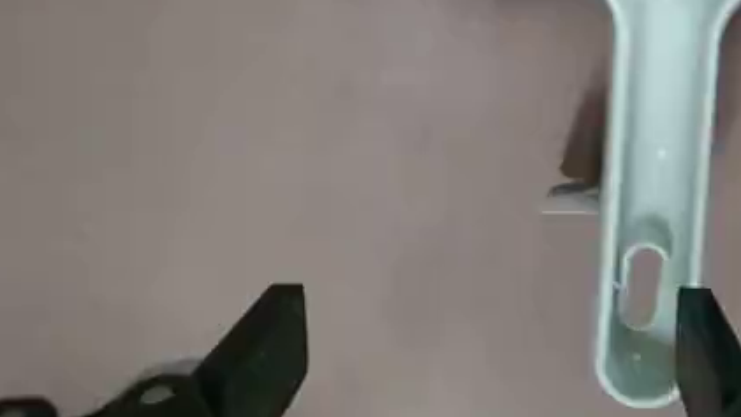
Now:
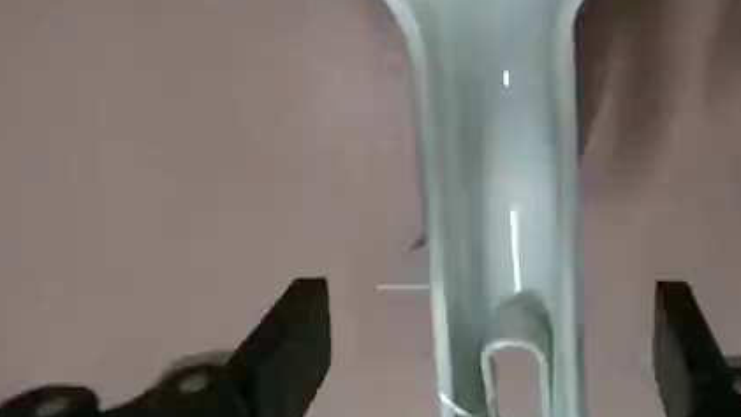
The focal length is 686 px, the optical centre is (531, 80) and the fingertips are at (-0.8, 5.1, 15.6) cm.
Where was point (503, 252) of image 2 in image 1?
[646, 183]
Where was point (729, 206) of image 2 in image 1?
out of view
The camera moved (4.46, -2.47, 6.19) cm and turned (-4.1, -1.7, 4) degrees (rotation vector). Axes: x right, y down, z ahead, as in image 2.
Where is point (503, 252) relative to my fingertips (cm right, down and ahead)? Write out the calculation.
In image 1: (646, 183)
Lens distortion: small
Without the rotation = (646, 183) rotated by (4.1, 1.7, -4) degrees = (671, 125)
Parallax in x = 671 − 503 = 168 px
Pixels from centre = 671 − 531 = 140 px
Depth = (focal length × move right − pixels from centre × move ahead) ÷ parallax = (686 × 4.46 − 140 × 6.19) ÷ 168 = (3059.56 − 866.6) ÷ 168 = 2192.96 ÷ 168 = 13.1 cm
Right of the camera = (x − centre x) × depth ÷ focal length = (503 − 531) × 13.1 ÷ 686 = -0.5 cm
Down from the camera = (y − centre y) × depth ÷ focal length = (252 − 80) × 13.1 ÷ 686 = 3.3 cm
Offset = (right, down, depth) − fingertips = (-0.5, 3.3, 13.1) − (-0.8, 5.1, 15.6) = (0.3, -1.8, -2.5) cm
Between the fingers? no
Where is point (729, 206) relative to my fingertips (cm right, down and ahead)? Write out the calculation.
In image 1: out of view, so can't triangulate
Depth by eye ≈ 21.5 cm
Right of the camera = (x − centre x) × depth ÷ focal length = (729 − 531) × 21.5 ÷ 686 = 6.2 cm
Down from the camera = (y − centre y) × depth ÷ focal length = (206 − 80) × 21.5 ÷ 686 = 3.9 cm
Offset = (right, down, depth) − fingertips = (6.2, 3.9, 21.5) − (-0.8, 5.1, 15.6) = (7.0, -1.2, 5.9) cm
Between the fingers? no
